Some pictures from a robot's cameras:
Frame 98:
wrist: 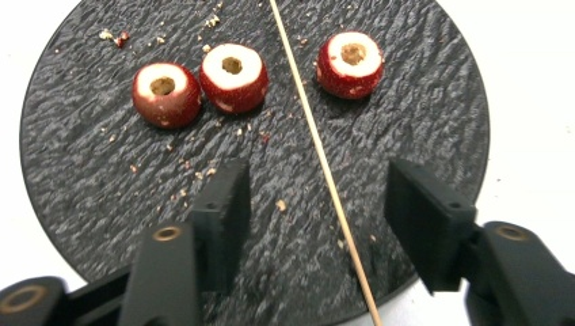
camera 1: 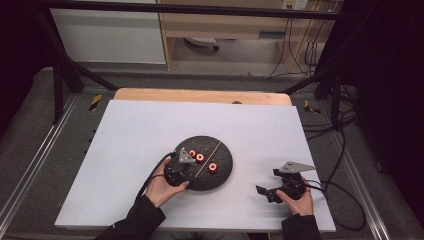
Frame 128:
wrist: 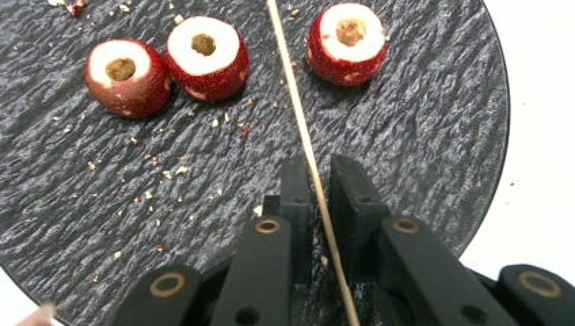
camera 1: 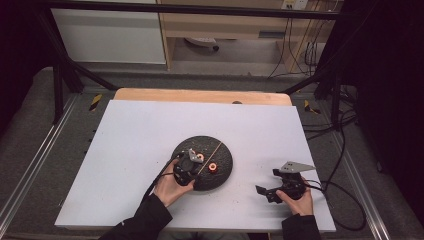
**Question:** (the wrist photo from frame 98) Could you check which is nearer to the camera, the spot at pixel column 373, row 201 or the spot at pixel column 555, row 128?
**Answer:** the spot at pixel column 373, row 201

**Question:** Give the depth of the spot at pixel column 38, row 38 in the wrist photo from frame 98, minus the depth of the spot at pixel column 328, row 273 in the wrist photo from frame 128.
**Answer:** 7.9 cm

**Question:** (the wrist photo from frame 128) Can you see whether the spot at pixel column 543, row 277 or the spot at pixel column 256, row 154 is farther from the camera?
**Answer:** the spot at pixel column 256, row 154

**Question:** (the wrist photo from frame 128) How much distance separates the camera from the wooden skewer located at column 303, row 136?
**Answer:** 12.1 cm

